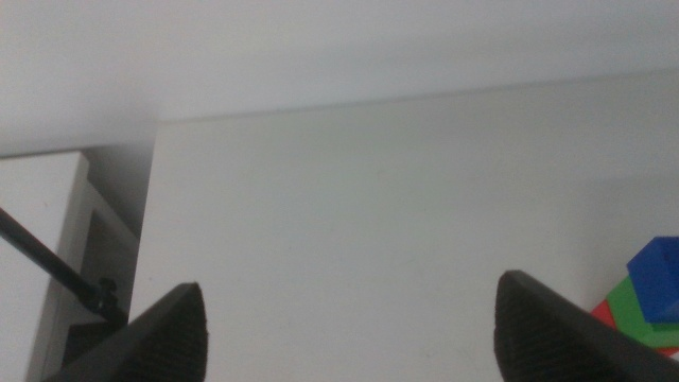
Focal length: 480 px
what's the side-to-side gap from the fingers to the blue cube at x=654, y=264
Right by 240 mm.

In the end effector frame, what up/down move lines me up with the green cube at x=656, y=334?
Down by 170 mm.

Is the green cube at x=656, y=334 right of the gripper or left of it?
Right.

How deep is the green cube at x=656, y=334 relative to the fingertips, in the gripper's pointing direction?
Around 215 mm.

